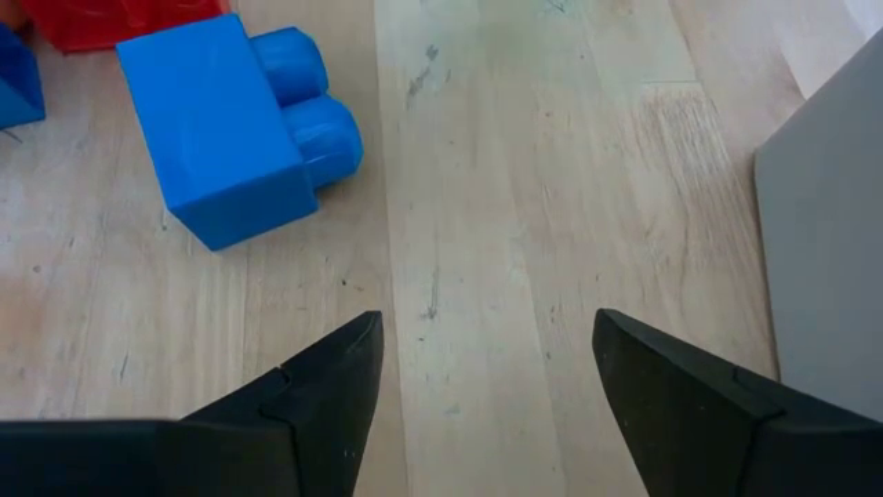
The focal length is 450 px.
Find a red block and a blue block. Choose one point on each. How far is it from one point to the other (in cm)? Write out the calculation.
Red block: pixel (84, 25), depth ≈ 16.4 cm
Blue block: pixel (253, 138), depth ≈ 13.1 cm
Gap across the image ≈ 9.2 cm
Depth gap = 16.4 - 13.1 = 3.3 cm
Total distance = √(gap across the image² + depth gap²) = √(9.2² + 3.3²) = 9.8 cm
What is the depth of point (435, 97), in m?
0.181
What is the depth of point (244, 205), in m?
0.135
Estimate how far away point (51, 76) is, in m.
0.168
